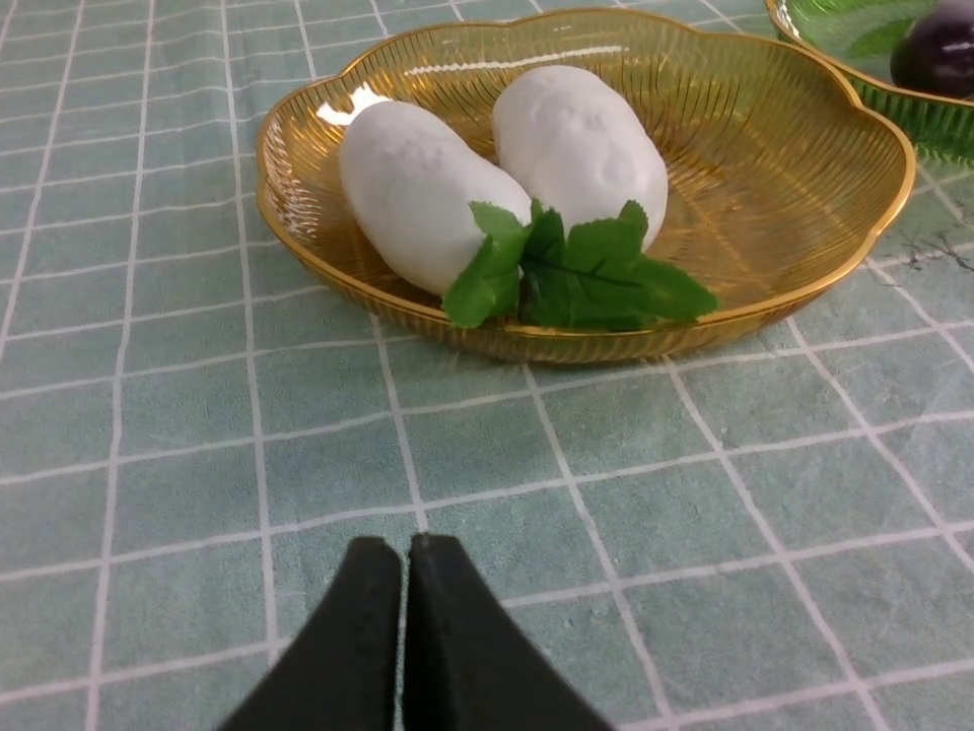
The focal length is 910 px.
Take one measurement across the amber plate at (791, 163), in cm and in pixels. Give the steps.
Physical span ≈ 23.4 cm
Edges: (258, 186), (911, 186)
Apparent span = 911 − 258 = 653 px
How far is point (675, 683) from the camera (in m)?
0.231
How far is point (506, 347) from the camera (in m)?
0.297
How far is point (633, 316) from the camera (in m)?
0.277
